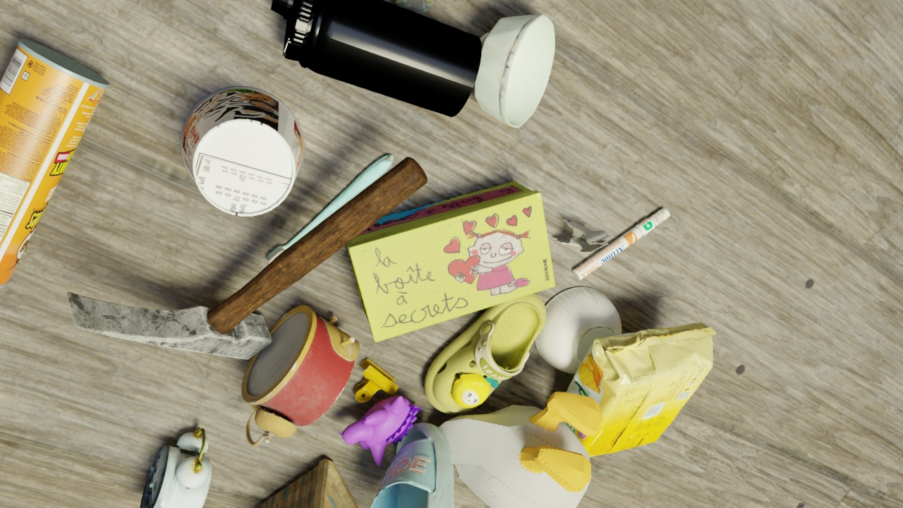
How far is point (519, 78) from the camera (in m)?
0.655
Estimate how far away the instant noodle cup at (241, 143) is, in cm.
61.8
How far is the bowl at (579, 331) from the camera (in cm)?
83.8
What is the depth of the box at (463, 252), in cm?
73.7
